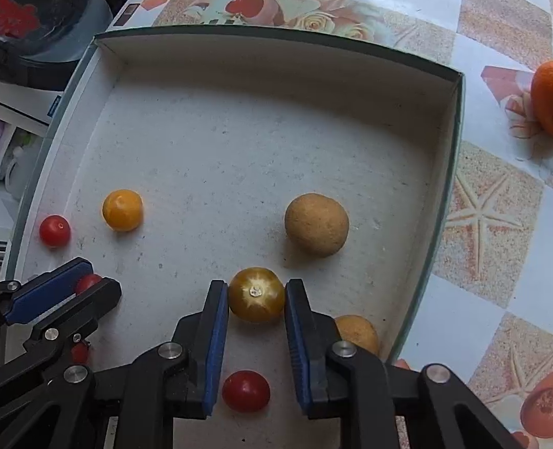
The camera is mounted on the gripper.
please estimate depth for the yellow cherry tomato at (256, 295)
1: 22.4 cm
2: 11.7 cm
Answer: 2
please estimate depth for the brown longan at (316, 224)
1: 11.3 cm
2: 40.4 cm
3: 17.3 cm
4: 26.4 cm
Answer: 1
please estimate depth for the surface at (340, 91)
1: 30.9 cm
2: 20.5 cm
3: 13.7 cm
4: 9.1 cm
Answer: 3
